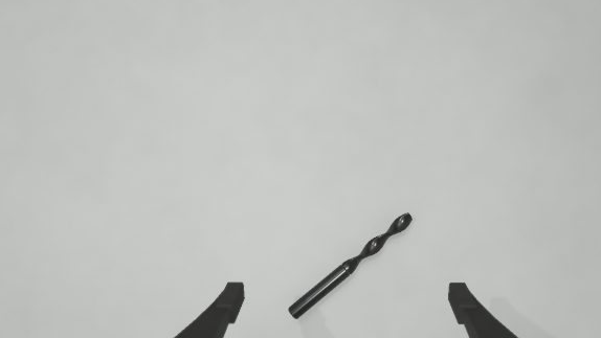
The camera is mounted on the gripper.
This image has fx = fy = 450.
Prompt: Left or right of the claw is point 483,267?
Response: Right

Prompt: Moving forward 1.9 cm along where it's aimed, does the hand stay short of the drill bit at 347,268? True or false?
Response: True

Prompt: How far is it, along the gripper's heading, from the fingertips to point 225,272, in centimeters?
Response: ~4.0 cm

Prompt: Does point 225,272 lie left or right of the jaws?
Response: Left

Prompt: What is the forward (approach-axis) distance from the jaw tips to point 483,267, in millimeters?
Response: ~52 mm

